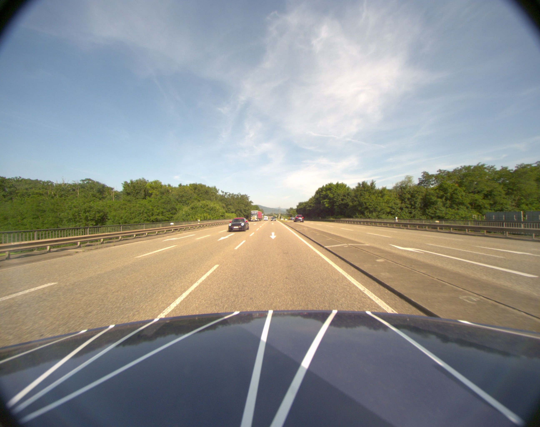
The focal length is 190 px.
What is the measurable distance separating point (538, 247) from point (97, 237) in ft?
76.9

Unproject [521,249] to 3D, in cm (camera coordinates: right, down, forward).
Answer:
(1190, 160, 901)

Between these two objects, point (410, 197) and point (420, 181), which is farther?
point (420, 181)

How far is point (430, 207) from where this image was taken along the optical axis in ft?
137

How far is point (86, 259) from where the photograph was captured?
27.1 ft

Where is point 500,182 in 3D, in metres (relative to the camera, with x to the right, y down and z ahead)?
(56.05, -8.13, 46.25)

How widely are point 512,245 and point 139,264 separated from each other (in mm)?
18343

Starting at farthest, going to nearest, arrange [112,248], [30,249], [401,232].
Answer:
[401,232] → [112,248] → [30,249]

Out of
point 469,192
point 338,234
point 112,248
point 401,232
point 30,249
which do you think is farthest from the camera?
point 469,192

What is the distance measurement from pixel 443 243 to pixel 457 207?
4144 centimetres

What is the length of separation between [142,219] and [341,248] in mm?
51887

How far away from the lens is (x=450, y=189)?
134 ft

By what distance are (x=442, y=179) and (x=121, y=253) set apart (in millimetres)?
59361

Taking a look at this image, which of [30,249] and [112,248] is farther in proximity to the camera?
[112,248]

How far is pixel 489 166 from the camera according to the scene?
141ft

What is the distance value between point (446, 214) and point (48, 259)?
187 feet

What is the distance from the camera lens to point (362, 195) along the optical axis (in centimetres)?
4530

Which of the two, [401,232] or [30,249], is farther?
[401,232]

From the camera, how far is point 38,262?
7591 millimetres

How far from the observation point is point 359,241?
10966 millimetres

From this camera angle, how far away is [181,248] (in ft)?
34.4

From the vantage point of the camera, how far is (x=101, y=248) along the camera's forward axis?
10.5 m

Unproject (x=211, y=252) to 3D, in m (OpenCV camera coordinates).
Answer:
(-2.84, 1.74, 9.04)
